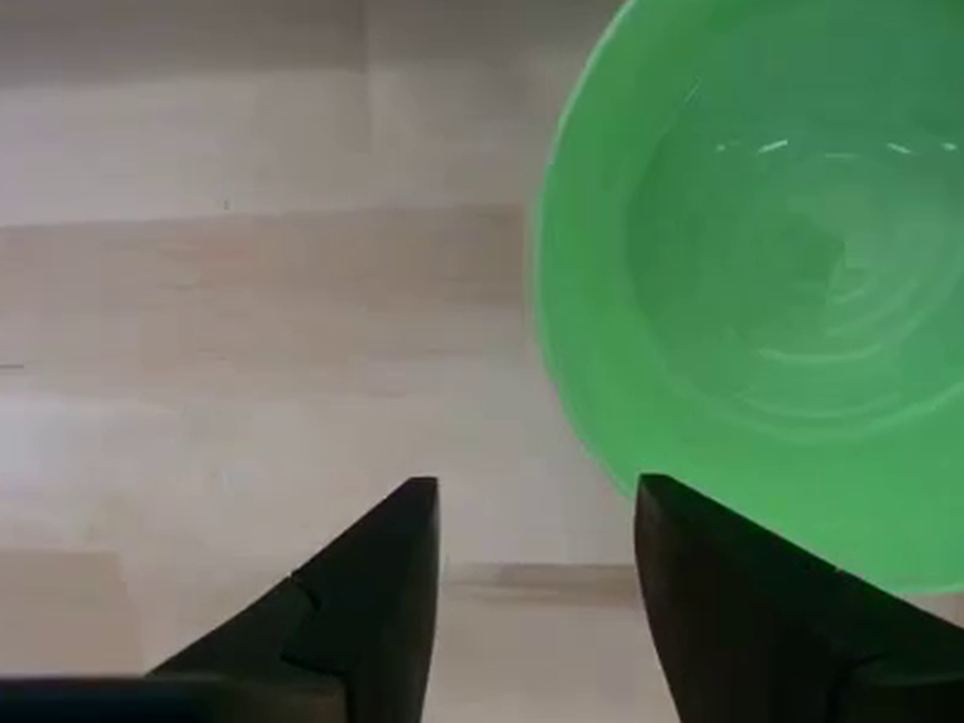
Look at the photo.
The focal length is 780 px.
Question: How far past the fingertips, in the pointing direction, is the green bowl located at (888,270)? In centimeters, please. Reply in plain English.
Answer: The along-axis distance from the fingertips to the green bowl located at (888,270) works out to 6.7 cm.

Question: Where does the green bowl located at (888,270) sit laterally compared with the fingertips? In centimeters, please. Reply in plain English.
Answer: Centering the tool tip on the green bowl located at (888,270) calls for a sideways translation of 7.6 cm right.

